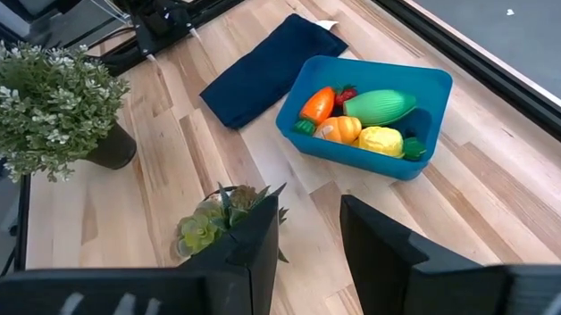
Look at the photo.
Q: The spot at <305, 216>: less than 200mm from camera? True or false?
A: false
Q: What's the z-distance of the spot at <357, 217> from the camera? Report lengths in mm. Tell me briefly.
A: From the lens, the spot at <357, 217> is about 84mm away.
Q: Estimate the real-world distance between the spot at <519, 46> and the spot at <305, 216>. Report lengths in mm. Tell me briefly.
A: Between the spot at <519, 46> and the spot at <305, 216>, the distance is 1601mm.
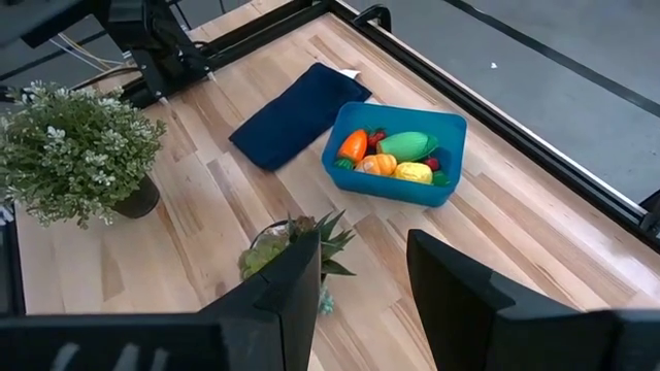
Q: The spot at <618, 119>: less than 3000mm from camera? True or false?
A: true
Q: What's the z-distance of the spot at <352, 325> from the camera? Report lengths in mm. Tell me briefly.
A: From the lens, the spot at <352, 325> is about 411mm away.
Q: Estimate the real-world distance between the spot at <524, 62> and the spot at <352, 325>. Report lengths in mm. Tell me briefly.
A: Between the spot at <524, 62> and the spot at <352, 325>, the distance is 1948mm.
